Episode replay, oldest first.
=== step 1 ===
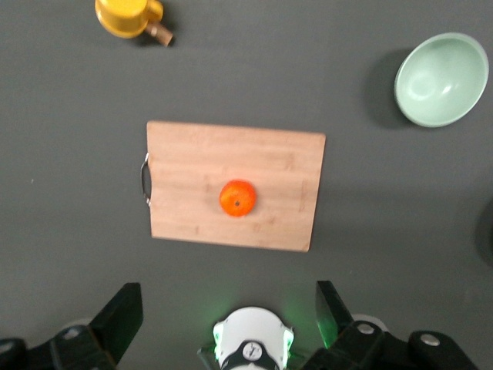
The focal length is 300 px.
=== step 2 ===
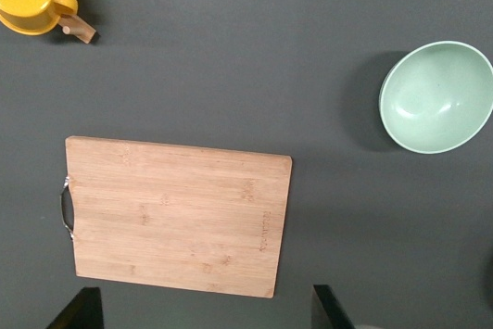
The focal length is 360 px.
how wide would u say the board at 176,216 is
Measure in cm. 32.6 centimeters
